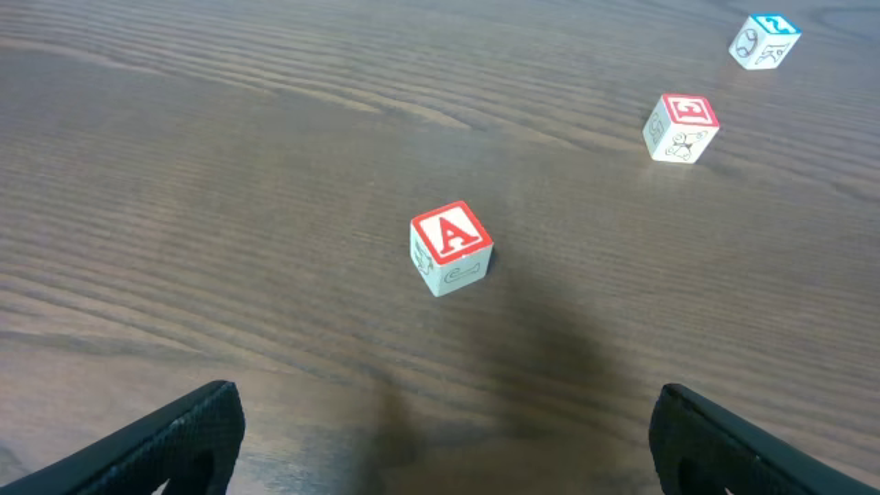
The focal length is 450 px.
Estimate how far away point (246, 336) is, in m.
0.207
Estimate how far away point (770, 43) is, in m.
0.342
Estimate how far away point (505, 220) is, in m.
0.255
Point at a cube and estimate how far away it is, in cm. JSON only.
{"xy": [450, 241], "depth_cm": 20.6}
